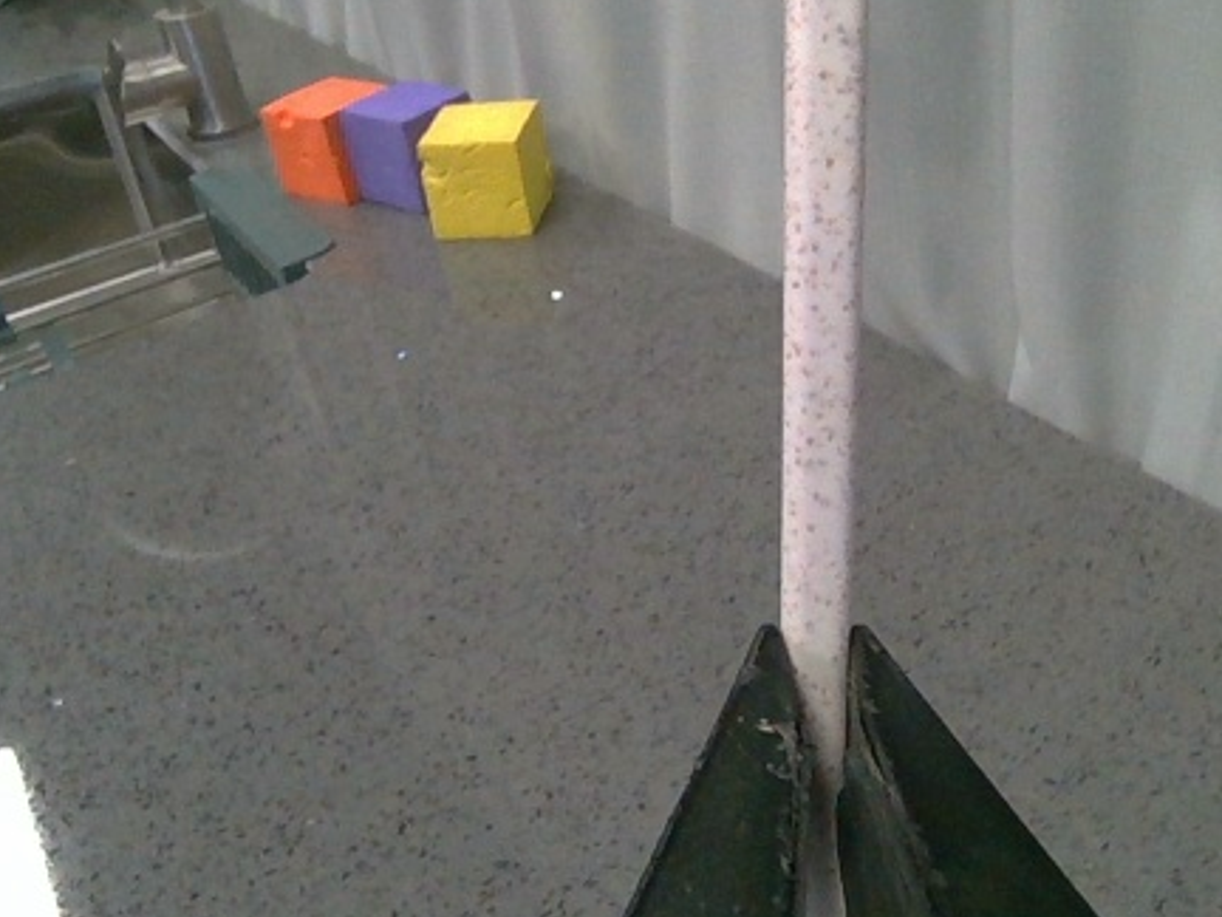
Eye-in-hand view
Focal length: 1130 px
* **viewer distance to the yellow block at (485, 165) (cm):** 63.3
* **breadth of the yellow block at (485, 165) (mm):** 76
